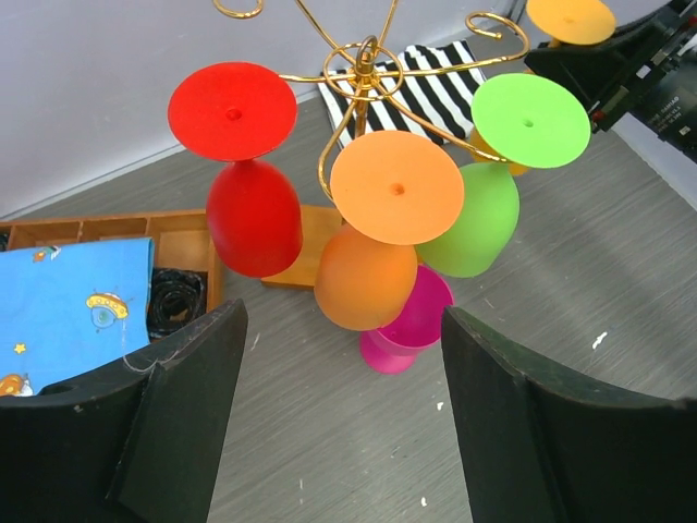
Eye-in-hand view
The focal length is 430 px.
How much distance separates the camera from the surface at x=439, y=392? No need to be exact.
52 cm.

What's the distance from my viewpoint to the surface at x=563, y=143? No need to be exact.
26 cm.

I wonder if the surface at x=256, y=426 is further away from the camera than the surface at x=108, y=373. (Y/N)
Y.

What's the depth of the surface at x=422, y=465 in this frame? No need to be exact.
49 cm.

